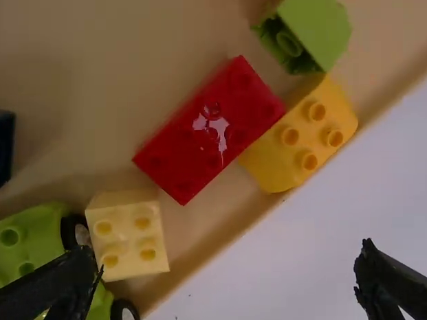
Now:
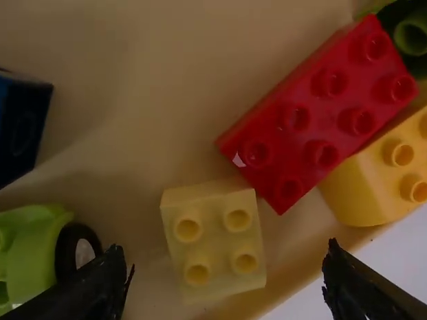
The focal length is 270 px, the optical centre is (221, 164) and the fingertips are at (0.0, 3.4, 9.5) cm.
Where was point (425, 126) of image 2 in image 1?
[305, 112]
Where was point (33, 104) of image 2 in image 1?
out of view
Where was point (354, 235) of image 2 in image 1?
[271, 199]
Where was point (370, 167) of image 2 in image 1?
[273, 145]
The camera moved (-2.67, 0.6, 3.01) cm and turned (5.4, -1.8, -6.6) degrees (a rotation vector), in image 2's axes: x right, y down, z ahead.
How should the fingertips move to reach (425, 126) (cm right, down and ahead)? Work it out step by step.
Match in image 1: (305, 112)
Lens distortion: small
Without the rotation = (305, 112) rotated by (-5.4, 1.8, 6.6) degrees = (317, 148)
Disparity in x = 317 - 425 = -108 px
Pixels from centre = 317 - 221 = 96 px
Depth = (focal length * move right - pixels from centre * move ahead) / disparity = (270 * (-2.67) - 96 * 3.01) / (-108) = (-720.9 - 288.96) / (-108) = -1009.86 / (-108) = 9.4 cm
Right of the camera ~ 7.2 cm
Down from the camera ~ -1.4 cm
From the fingertips = (right, down, depth) - fingertips = (7.2, -1.4, 9.4) - (0.0, 3.4, 9.5) = (7.2, -4.8, -0.1) cm
If I closed now, would that point be between the fingertips? no
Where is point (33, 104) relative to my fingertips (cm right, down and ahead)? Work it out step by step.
Match in image 1: out of view, so can't triangulate
Estimated depth ~ 8.3 cm
Right of the camera = (x - centre x) * depth / focal length = (33 - 221) * 8.3 / 270 = -5.8 cm
Down from the camera = (y - centre y) * depth / focal length = (104 - 164) * 8.3 / 270 = -1.8 cm
From the fingertips = (right, down, depth) - fingertips = (-5.8, -1.8, 8.3) - (0.0, 3.4, 9.5) = (-5.8, -5.2, -1.2) cm
If I closed now, would that point be between the fingertips? no
